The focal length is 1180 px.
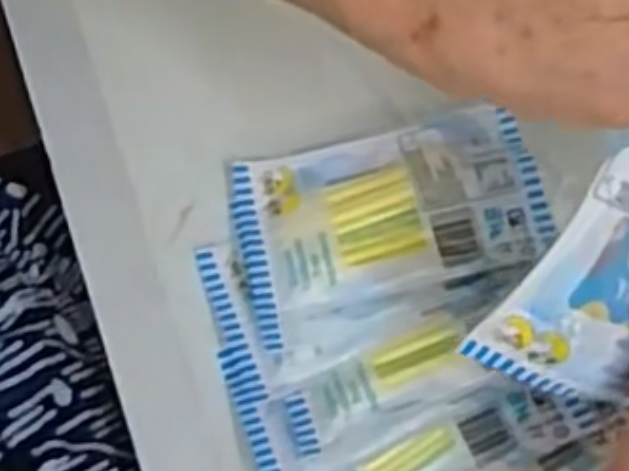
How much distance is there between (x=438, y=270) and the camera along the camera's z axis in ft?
1.311

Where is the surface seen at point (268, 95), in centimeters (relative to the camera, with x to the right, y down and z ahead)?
(-1.7, -5.2, 43.6)

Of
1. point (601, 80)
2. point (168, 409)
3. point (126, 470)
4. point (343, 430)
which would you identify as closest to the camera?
point (601, 80)

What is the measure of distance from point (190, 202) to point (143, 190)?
0.018 meters

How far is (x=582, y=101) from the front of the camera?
0.862 feet

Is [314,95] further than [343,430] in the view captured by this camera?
Yes

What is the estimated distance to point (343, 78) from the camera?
0.435 meters

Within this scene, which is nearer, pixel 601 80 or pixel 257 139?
pixel 601 80

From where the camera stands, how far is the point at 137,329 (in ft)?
1.406

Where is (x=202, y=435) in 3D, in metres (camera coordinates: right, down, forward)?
(-0.039, 0.069, 0.421)

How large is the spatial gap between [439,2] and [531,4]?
0.021m

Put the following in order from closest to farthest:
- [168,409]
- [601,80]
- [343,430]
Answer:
[601,80]
[343,430]
[168,409]

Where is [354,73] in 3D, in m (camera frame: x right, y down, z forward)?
(0.015, -0.060, 0.435)

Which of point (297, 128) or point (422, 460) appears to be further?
point (297, 128)

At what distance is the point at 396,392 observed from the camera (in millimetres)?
388

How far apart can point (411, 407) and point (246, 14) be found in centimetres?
15.6

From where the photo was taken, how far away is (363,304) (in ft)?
1.312

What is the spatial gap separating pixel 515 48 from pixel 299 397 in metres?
0.173

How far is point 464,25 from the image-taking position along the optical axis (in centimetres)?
26.5

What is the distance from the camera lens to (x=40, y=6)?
16.85 inches

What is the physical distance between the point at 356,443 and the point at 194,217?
0.337 ft

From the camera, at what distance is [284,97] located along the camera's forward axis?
436 millimetres

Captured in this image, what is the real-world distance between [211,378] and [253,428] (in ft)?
0.076
